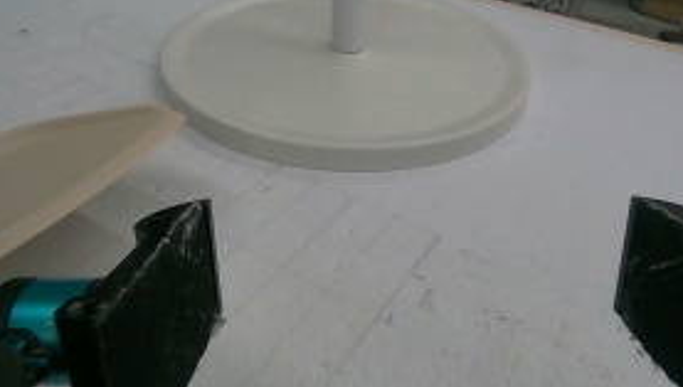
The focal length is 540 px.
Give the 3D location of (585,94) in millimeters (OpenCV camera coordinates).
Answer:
(141, -57, 304)

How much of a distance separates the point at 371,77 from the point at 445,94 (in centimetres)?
4.0

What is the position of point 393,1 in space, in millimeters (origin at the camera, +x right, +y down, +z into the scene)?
(37, -134, 376)

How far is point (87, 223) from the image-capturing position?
0.207 meters

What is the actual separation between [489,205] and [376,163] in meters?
0.052

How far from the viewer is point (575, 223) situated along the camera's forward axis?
0.712 feet

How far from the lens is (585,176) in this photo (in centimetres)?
24.3

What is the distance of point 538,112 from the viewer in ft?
0.940

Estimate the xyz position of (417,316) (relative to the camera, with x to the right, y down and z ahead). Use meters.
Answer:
(0.026, 0.041, 0.177)

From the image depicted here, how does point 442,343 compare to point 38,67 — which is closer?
point 442,343

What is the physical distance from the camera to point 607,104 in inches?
11.66

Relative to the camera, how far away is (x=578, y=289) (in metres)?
0.188

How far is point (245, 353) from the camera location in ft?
0.539

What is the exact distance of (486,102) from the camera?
0.268 metres

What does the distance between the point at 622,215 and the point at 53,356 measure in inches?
8.61

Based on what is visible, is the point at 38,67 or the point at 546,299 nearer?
the point at 546,299

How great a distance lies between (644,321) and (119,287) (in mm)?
85

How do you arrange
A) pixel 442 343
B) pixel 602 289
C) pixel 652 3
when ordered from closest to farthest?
pixel 442 343 → pixel 602 289 → pixel 652 3

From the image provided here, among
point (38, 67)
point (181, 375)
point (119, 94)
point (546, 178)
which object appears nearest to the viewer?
point (181, 375)

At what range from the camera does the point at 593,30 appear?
38.1 centimetres

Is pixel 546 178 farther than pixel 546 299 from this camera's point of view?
Yes

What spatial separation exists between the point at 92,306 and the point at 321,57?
0.832 feet

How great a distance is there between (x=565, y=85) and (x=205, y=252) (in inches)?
10.93
